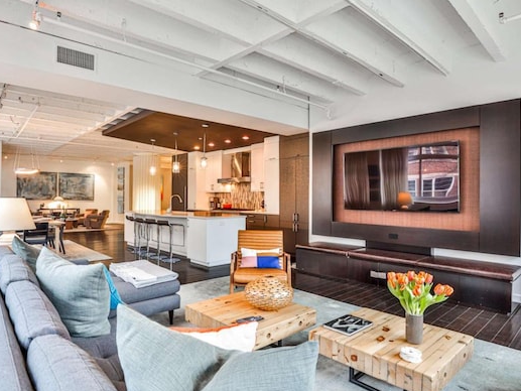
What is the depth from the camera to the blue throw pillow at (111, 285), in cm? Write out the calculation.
Edges: (105, 265), (113, 311)
Physical size parallel to the image plane ≈ 31.8 cm
Size in pixels = sqrt((113 - 105)^2 + (311 - 265)^2) = 47 px
Focal length ≈ 340 px
Depth = focal length * physical size / size in pixels = 340 * 31.8 / 47 = 230.0 cm
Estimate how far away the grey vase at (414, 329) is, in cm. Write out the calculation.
Edges: (414, 314), (413, 344)
Physical size parallel to the image plane ≈ 20.5 cm
Size in pixels = sqrt((414 - 413)^2 + (344 - 314)^2) = 30 px
Depth = focal length * physical size / size in pixels = 340 * 20.5 / 30 = 232.3 cm
